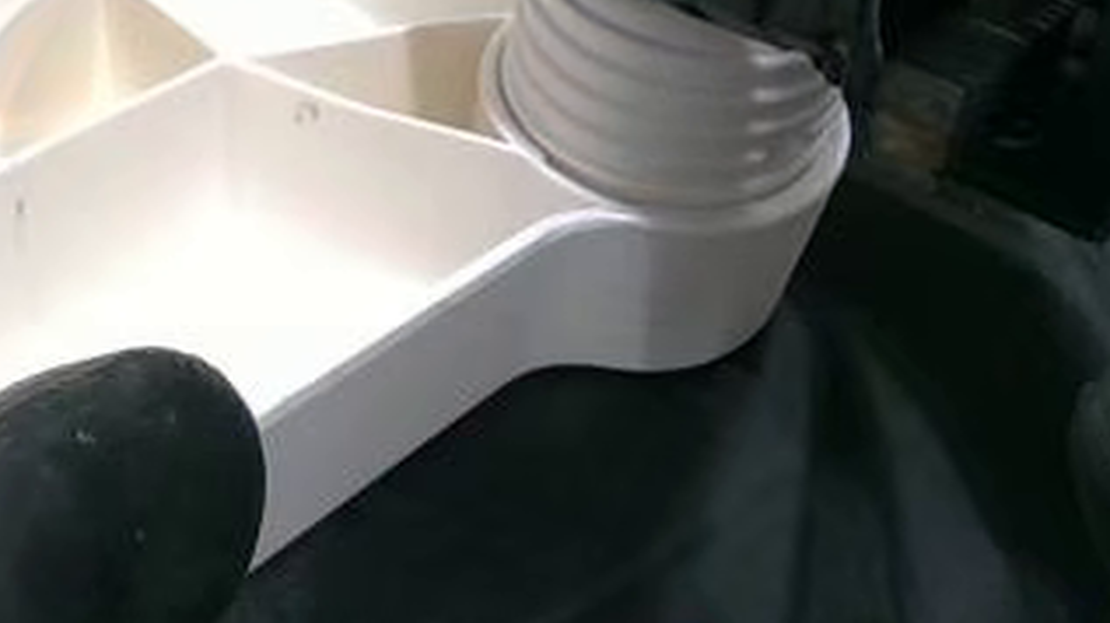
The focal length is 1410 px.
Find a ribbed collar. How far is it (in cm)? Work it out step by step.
Position in the image: (670, 117)
Opposite edges: (492, 46), (816, 170)
Apparent size = √((816 − 492)² + (170 − 46)²) = 347 px
Physical size ≈ 4.8 cm
Depth = focal length × physical size ÷ apparent size = 1410 × 4.8 ÷ 347 = 19.5 cm
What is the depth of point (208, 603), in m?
0.088
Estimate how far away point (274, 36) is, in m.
0.224
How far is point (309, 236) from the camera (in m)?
0.198
